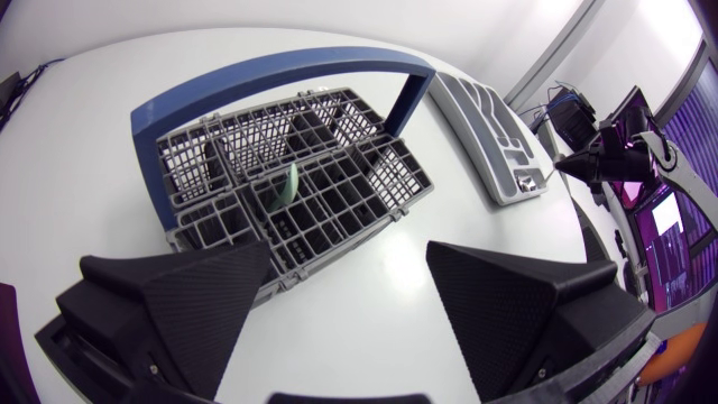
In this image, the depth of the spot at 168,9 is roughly 375 mm.
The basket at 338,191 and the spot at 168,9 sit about 609 mm from each other.
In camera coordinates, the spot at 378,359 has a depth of 238 mm.
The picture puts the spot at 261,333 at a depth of 217 mm.
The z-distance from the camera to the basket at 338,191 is 195 mm.
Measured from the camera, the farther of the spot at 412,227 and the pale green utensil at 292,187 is the spot at 412,227.
